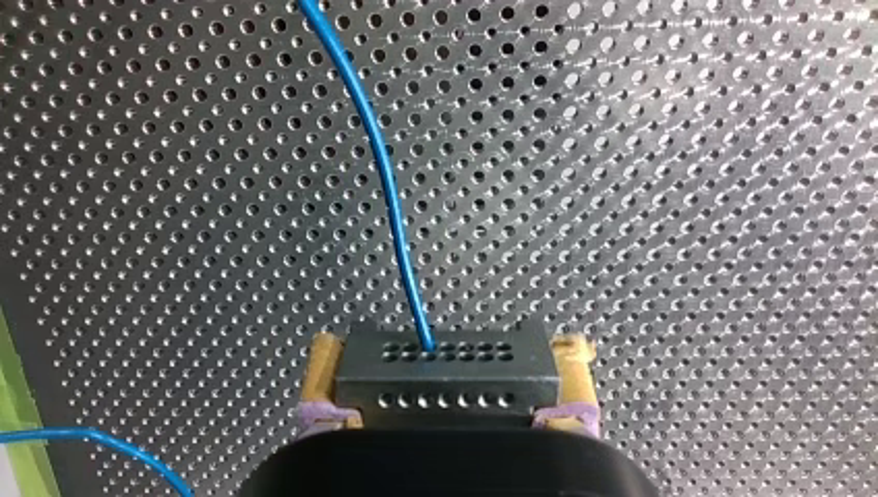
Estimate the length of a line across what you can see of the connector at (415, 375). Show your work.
Real size ~ 3.9 cm
Edges: (336, 375), (555, 375)
Size in the image = 555 - 336 = 219 px
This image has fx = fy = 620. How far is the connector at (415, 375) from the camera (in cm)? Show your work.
Distance from the camera = focal length * real size / size in the image = 620 * 3.9 / 219 = 11.0 cm
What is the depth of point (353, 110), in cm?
40.7
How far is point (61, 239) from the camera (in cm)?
46.4
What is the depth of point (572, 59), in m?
0.382
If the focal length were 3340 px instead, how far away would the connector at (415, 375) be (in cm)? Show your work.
Distance from the camera = focal length * real size / size in the image = 3340 * 3.9 / 219 = 59.5 cm
